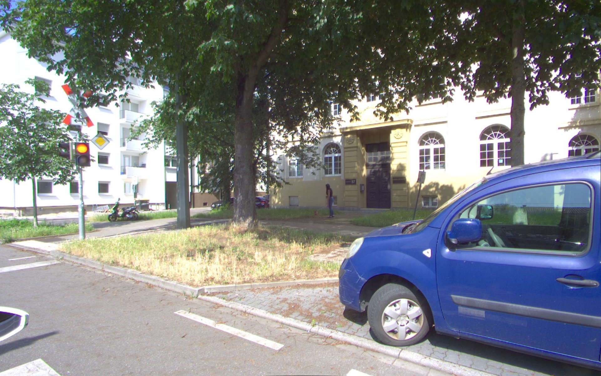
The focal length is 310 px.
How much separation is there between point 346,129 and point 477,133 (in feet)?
25.3

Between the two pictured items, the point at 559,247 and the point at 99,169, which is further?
the point at 99,169

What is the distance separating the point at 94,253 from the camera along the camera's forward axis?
6933 millimetres

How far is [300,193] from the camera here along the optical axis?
76.9 feet

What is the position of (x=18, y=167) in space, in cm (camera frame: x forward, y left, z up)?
(1163, 1067, 95)

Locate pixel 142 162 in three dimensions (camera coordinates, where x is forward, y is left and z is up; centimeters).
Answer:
(3421, 1768, 338)

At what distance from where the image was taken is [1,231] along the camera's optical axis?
11527 millimetres

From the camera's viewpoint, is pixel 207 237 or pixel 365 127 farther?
pixel 365 127

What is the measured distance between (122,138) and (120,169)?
3212mm

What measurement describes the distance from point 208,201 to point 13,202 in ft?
58.5

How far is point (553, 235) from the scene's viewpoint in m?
3.49

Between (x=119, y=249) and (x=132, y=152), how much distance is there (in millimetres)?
30490

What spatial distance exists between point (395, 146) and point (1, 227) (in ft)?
64.1

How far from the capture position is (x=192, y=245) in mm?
7751

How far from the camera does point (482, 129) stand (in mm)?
16872

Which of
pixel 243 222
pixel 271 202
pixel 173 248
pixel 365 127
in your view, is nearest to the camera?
pixel 173 248

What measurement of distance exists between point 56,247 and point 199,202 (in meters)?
29.2

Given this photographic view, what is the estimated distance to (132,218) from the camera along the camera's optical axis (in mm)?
18593

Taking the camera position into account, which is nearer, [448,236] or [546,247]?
[448,236]

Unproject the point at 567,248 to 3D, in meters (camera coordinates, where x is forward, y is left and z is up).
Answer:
(3.37, -2.92, -0.57)

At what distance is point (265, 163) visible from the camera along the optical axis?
1711 centimetres

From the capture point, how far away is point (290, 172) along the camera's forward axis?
82.0ft

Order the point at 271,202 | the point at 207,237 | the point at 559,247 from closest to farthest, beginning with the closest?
the point at 559,247
the point at 207,237
the point at 271,202
